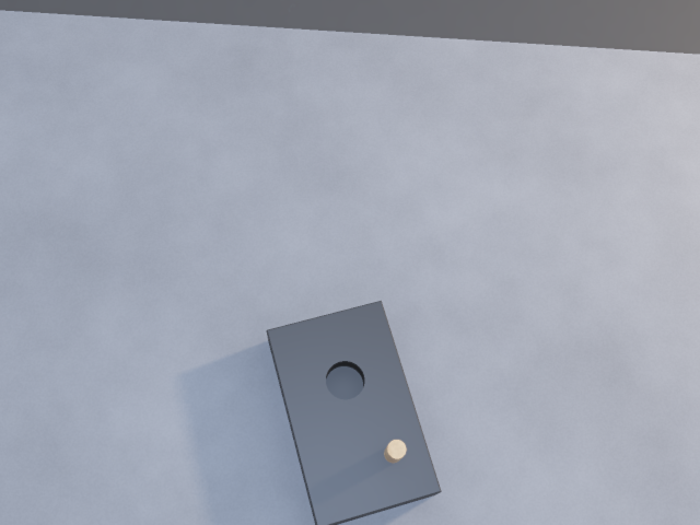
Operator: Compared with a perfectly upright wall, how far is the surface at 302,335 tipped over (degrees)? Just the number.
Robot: 90
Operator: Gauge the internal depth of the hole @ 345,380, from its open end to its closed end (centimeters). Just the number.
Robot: 1
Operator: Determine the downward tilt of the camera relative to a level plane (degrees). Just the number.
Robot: 69
